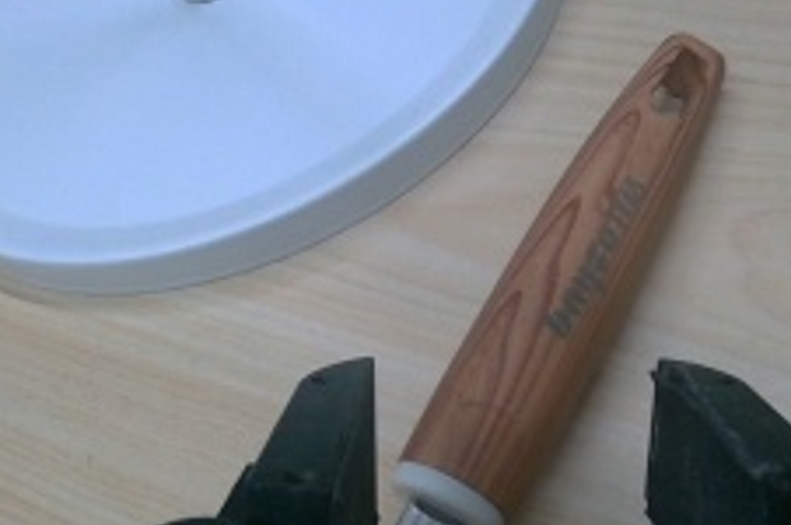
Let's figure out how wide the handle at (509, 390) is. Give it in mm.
Approximately 22 mm.

